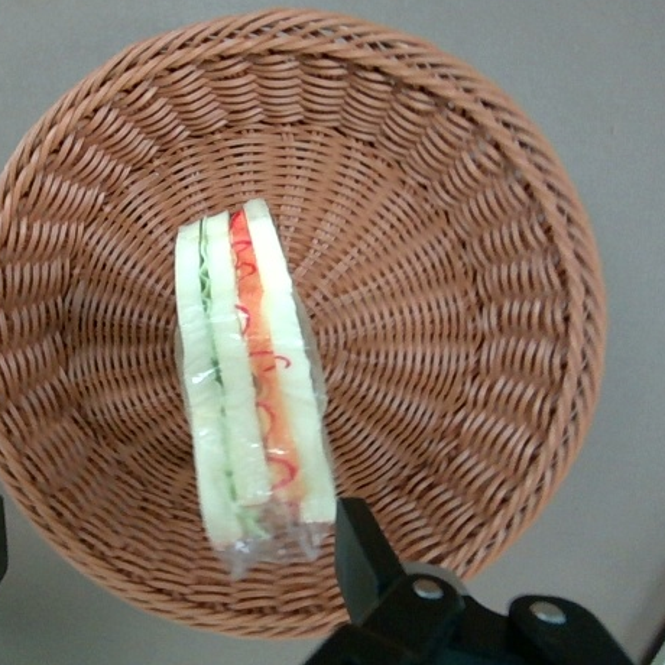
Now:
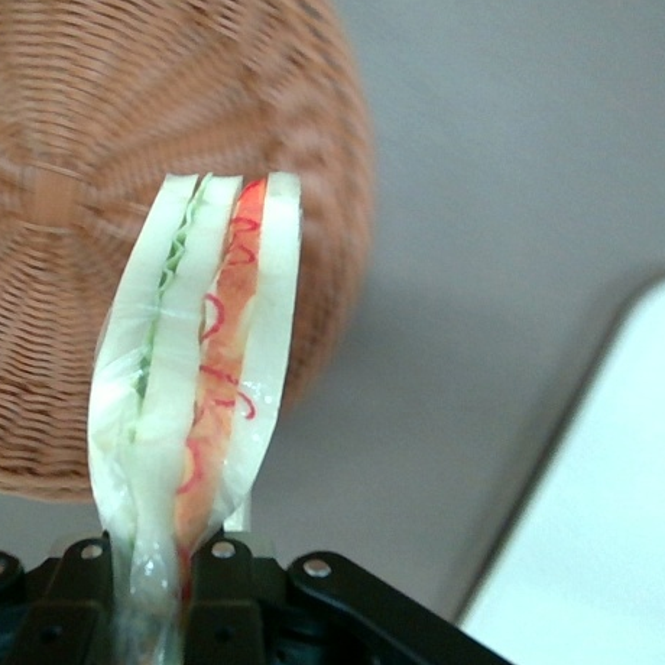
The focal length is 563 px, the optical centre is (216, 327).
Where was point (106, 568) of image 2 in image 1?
on the gripper
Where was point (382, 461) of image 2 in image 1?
[536, 590]
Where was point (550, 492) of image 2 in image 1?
out of view
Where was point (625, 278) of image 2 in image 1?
out of view
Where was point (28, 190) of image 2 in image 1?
hidden
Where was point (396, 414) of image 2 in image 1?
[553, 546]
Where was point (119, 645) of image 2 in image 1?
on the gripper
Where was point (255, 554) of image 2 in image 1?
on the gripper
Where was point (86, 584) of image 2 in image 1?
on the gripper
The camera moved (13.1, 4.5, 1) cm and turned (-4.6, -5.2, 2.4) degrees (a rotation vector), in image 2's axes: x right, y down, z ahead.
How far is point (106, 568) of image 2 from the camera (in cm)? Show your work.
In image 1: it moves with the camera, so can't triangulate
Depth ≈ 11.1 cm
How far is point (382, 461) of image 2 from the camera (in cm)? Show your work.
In image 1: (536, 590)
Lens distortion: small
Corrected for the turn = (536, 590) rotated by (4.6, 5.2, -2.4) degrees = (605, 535)
Parallax in x = 605 - 382 = 223 px
Pixels from centre = 605 - 216 = 389 px
Depth = (focal length × move right - pixels from centre × move ahead) / parallax = (563 × 13.1 - 389 × 1) / 223 = (7375.3 - 389) / 223 = 6986.3 / 223 = 31.3 cm
